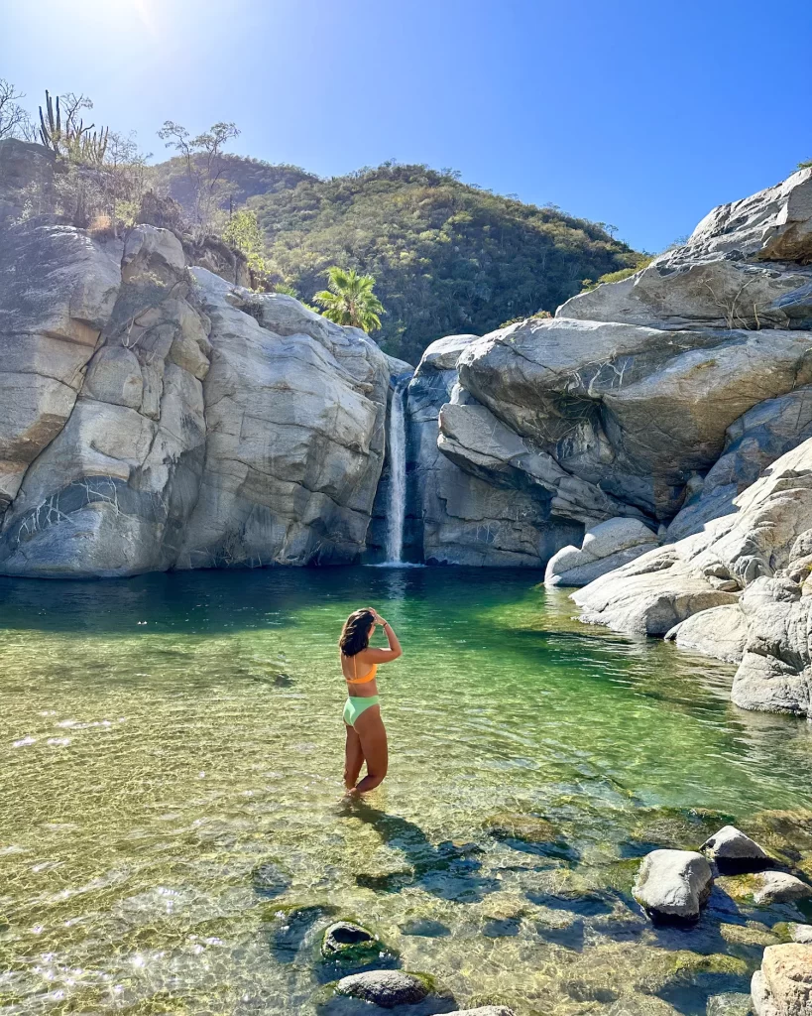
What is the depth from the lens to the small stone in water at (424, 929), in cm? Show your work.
Opposite edges: (399, 926), (450, 931)
Real span parallel to the image plane ≈ 35.6 cm
Span in the image = √((450 − 399)² + (931 − 926)²) = 51 px
Focal length ≈ 720 px
Distance = focal length × real span / span in the image = 720 × 35.6 / 51 = 502.6 cm
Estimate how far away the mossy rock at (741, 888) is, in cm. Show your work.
Opposite edges: (714, 884), (762, 884)
Real span parallel to the image plane ≈ 36.9 cm
Span in the image = 762 − 714 = 48 px
Distance = focal length × real span / span in the image = 720 × 36.9 / 48 = 553.5 cm
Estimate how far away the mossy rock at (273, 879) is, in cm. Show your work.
Opposite edges: (251, 879), (291, 879)
Real span parallel to the image plane ≈ 31.3 cm
Span in the image = 291 − 251 = 40 px
Distance = focal length × real span / span in the image = 720 × 31.3 / 40 = 563.4 cm
